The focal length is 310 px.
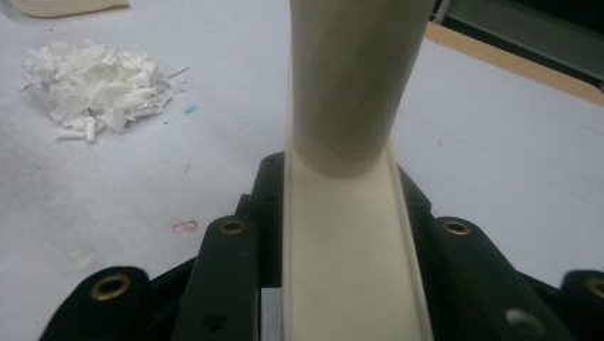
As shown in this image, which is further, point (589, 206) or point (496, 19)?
point (496, 19)

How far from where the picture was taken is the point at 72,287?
15.9 cm

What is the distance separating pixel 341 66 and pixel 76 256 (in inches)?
7.15

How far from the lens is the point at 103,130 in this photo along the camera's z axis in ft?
0.743

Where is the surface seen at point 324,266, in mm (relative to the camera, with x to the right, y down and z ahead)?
(5, 21, 69)

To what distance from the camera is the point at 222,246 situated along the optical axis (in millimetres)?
67

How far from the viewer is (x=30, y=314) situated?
0.150 metres

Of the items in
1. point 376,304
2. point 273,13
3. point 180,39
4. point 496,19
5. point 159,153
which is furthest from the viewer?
point 496,19

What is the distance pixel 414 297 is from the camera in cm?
6.4

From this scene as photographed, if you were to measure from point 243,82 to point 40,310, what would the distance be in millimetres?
211

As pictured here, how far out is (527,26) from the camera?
1345mm

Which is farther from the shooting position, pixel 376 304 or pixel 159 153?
pixel 159 153

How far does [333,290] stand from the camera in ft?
0.215

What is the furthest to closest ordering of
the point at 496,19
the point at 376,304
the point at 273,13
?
1. the point at 496,19
2. the point at 273,13
3. the point at 376,304

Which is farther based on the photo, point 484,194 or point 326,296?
point 484,194

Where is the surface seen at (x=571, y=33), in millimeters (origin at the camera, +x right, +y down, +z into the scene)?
(1121, -570, 1285)

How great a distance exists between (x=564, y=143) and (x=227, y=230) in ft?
1.100

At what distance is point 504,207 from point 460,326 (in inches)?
8.29

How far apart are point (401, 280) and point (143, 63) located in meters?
0.255

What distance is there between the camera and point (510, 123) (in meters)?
0.292

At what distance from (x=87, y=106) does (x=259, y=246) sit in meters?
0.214

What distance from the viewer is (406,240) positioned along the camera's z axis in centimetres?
7.2

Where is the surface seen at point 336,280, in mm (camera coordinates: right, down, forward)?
(7, 24, 67)
